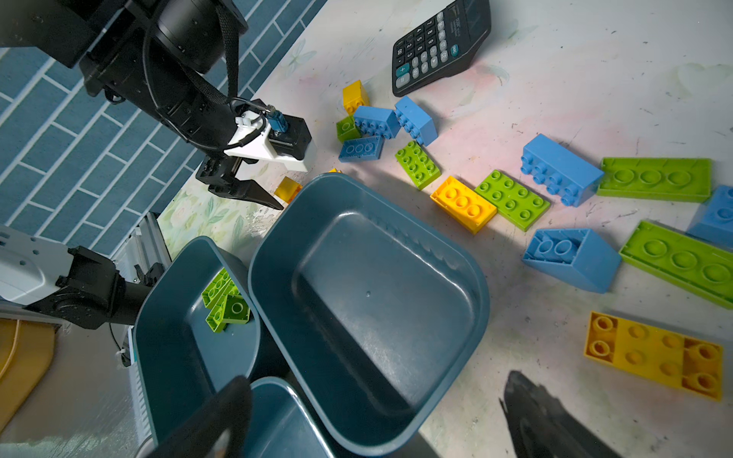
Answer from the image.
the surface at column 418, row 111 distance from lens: 0.33 metres
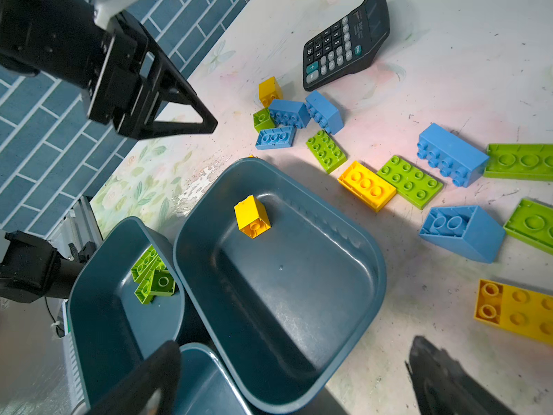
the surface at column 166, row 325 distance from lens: 0.34 metres
